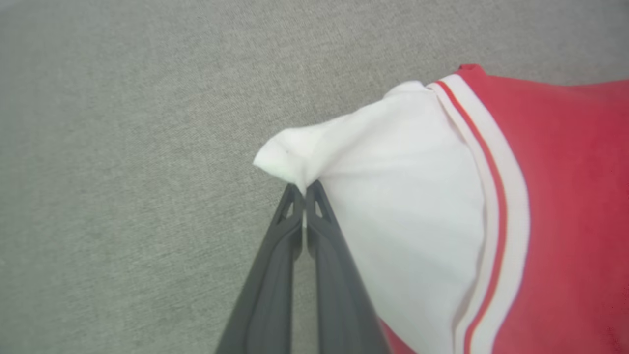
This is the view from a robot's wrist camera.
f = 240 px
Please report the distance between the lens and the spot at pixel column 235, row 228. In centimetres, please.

13.9

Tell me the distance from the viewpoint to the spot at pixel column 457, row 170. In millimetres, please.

130

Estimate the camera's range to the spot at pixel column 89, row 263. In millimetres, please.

138

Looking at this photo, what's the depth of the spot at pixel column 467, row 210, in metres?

0.126

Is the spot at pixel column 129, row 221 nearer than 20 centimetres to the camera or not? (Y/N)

Y

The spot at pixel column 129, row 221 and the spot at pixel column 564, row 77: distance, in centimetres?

30.1

